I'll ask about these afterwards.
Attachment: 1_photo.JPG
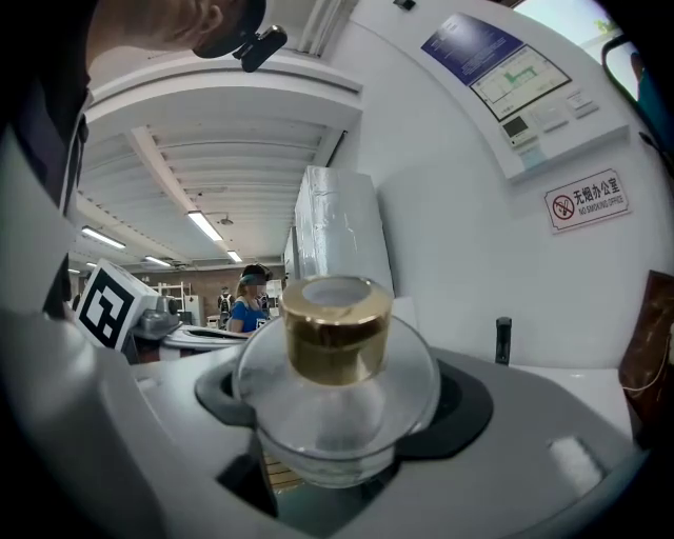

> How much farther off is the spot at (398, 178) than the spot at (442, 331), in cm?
18.1
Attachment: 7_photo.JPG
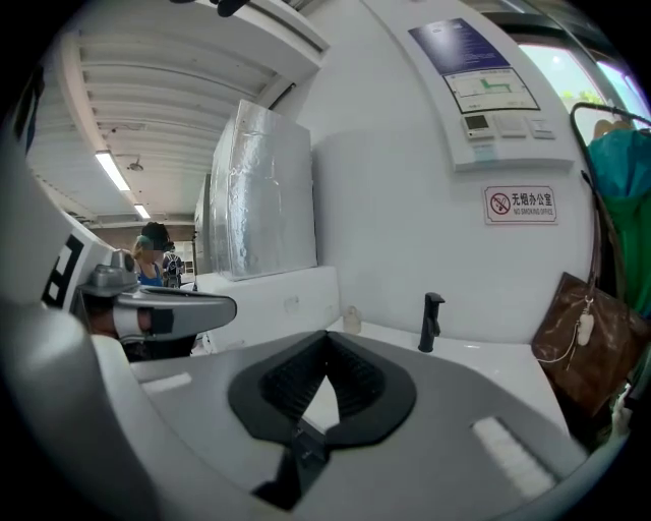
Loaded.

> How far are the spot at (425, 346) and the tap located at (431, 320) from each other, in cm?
9.5
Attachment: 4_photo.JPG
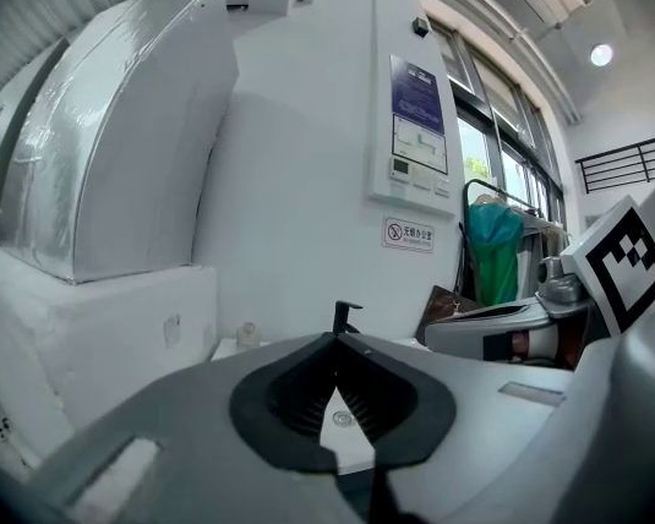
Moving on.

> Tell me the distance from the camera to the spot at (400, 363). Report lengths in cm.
7.0
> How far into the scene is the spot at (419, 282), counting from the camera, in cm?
70.2
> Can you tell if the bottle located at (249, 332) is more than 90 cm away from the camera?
Nope.
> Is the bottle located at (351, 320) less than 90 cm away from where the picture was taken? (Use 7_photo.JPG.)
Yep.
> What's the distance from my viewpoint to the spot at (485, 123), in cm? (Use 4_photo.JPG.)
115.5
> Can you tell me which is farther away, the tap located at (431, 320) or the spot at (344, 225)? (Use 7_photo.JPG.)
spot at (344, 225)
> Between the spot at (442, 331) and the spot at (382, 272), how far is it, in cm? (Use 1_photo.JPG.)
35.0
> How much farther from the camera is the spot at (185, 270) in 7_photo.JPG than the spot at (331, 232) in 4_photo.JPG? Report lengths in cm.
288.0
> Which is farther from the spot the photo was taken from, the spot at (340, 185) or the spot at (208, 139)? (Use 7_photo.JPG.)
spot at (208, 139)
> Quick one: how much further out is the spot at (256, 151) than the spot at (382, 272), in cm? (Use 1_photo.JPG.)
69.5
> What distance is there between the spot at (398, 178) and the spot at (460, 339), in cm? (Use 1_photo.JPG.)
76.0
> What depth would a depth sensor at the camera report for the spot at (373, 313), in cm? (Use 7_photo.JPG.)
56.5
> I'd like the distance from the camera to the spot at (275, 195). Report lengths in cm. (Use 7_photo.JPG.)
50.2
